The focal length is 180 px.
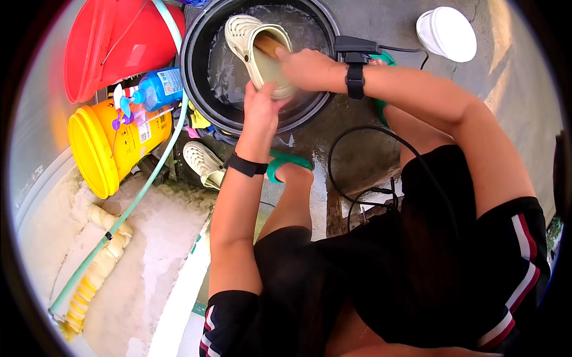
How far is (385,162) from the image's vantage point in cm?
66.1

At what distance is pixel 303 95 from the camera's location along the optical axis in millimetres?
458

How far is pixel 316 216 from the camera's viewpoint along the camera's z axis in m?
0.858

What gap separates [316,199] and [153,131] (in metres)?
0.730

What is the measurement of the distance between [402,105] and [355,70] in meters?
0.082

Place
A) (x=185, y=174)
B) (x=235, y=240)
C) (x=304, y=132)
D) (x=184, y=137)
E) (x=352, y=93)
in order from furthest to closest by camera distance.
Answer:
(x=185, y=174) > (x=184, y=137) > (x=304, y=132) > (x=235, y=240) > (x=352, y=93)

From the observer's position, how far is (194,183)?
798 millimetres

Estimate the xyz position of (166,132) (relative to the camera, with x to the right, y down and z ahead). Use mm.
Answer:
(-497, -181, 599)

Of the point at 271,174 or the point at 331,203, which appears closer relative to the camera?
the point at 271,174

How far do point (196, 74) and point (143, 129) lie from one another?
276 mm

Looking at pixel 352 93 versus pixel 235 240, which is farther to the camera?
pixel 235 240

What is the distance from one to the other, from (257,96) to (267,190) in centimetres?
52.4

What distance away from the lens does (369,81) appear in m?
0.213

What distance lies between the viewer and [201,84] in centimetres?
41.2

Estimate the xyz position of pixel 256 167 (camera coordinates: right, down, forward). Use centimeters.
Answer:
(-5.9, -1.7, 31.6)

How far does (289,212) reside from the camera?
0.427 metres

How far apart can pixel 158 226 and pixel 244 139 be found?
0.535 m

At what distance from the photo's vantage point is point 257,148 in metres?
0.321

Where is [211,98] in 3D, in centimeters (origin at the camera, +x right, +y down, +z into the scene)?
(-21.8, -21.8, 44.4)

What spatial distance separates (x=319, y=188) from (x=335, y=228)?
226 mm

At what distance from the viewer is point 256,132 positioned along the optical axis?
31.4cm

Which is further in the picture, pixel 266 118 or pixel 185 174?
pixel 185 174

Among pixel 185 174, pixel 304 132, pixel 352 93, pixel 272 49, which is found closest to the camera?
pixel 352 93
